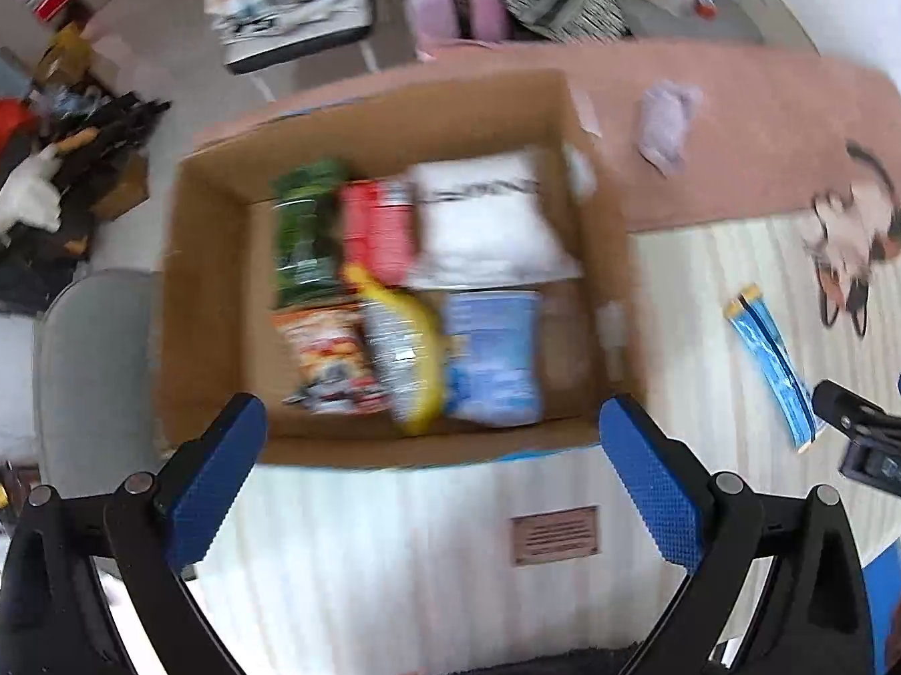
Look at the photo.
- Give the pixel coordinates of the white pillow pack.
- (482, 217)
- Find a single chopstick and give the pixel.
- not in the image
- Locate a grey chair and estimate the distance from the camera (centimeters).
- (93, 356), 32.2 cm
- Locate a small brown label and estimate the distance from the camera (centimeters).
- (554, 533), 27.3 cm
